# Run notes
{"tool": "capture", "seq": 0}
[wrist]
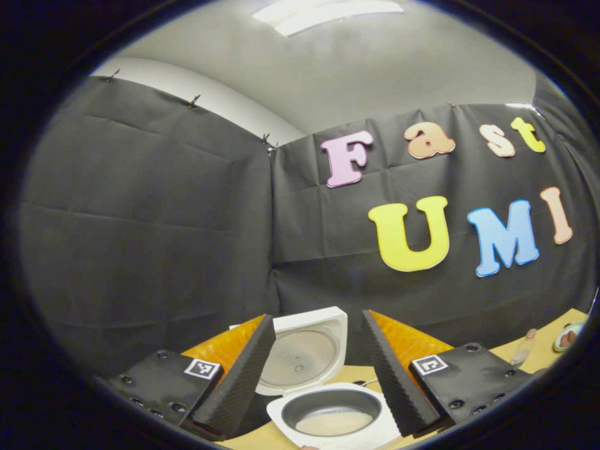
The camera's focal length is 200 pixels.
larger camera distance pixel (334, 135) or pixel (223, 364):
pixel (334, 135)
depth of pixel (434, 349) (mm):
68
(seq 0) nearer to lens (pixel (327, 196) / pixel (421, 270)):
pixel (421, 270)
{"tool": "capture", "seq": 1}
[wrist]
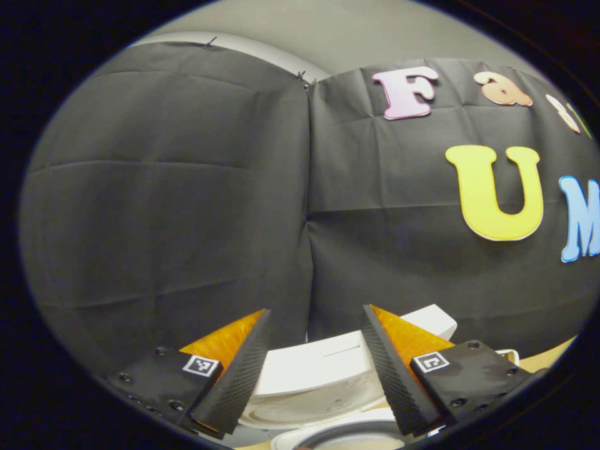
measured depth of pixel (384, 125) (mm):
615
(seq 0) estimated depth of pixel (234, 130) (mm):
1085
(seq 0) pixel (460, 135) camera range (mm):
655
